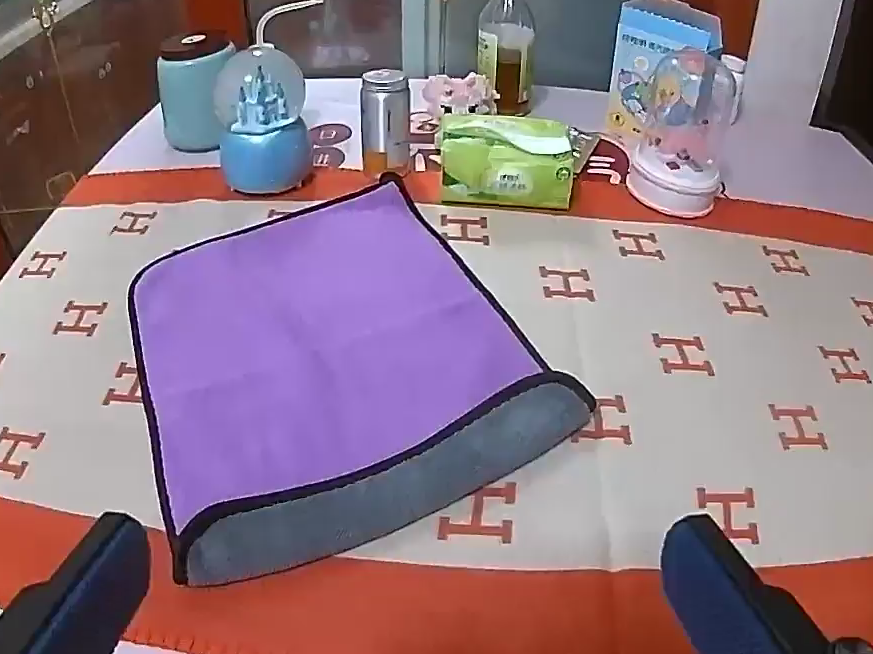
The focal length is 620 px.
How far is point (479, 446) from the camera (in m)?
0.400
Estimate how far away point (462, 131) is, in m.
0.596
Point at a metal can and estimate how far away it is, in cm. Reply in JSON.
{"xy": [383, 90], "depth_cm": 59.8}
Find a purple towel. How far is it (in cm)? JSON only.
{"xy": [300, 428], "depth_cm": 42.5}
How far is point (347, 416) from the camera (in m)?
0.430
